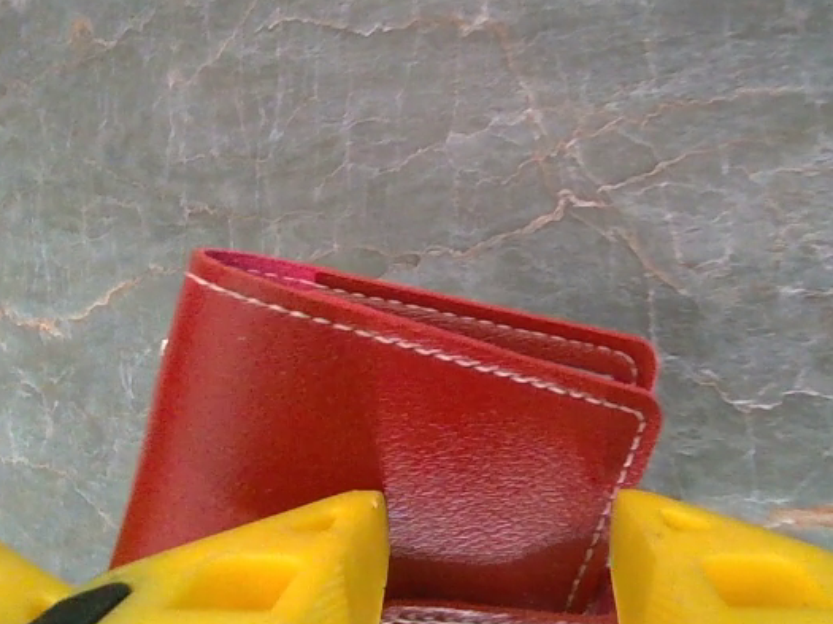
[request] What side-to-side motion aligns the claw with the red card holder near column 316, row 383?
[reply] I need to move sideways to line up with the red card holder near column 316, row 383, and the move is 27 millimetres to the left.
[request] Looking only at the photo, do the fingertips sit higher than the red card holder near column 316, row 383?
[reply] No.
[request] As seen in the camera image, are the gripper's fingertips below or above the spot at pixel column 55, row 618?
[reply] The gripper's fingertips appear above the spot at pixel column 55, row 618 in the camera image.
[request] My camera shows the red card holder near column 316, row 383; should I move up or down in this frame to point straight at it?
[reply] Going by the hand-eye camera, the hand must shift toward the red card holder near column 316, row 383 up.
